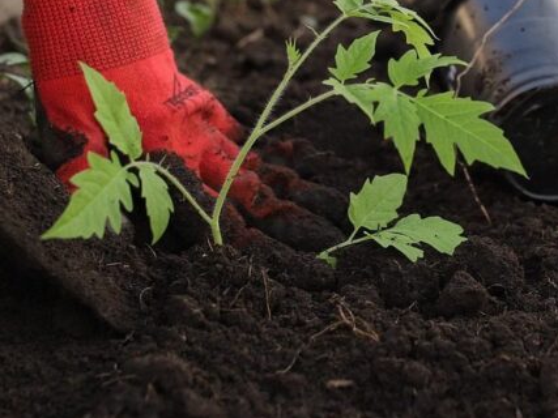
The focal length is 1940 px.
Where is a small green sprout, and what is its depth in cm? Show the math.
Location: (341, 81)
Edge pixels: (75, 183), (486, 105)
Size in pixels = sqrt((486 - 75)^2 + (183 - 105)^2) = 418 px
Real size: about 18.8 cm
Distance from the camera = focal length * real size / size in pixels = 1940 * 18.8 / 418 = 87.3 cm
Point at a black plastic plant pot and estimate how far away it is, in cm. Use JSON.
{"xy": [540, 76], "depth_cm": 101.6}
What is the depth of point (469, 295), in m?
0.920
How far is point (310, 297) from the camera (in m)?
0.919
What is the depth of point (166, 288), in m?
0.919
